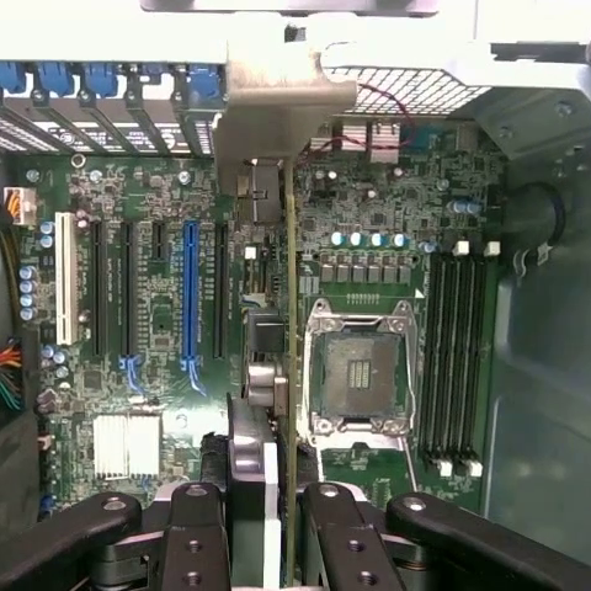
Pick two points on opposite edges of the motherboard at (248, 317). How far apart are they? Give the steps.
Actual size ≈ 31.5 cm
Edge pixels: (23, 316), (492, 319)
Apparent size = sqrt((492 - 23)^2 + (319 - 316)^2) = 469 px
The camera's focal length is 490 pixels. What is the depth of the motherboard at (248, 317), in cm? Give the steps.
Depth = focal length * actual size / apparent size = 490 * 31.5 / 469 = 32.9 cm
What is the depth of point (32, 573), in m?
0.078
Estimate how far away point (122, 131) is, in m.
0.257
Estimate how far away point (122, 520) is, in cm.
9.3
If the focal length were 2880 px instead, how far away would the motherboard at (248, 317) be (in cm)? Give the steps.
Depth = focal length * actual size / apparent size = 2880 * 31.5 / 469 = 193.4 cm
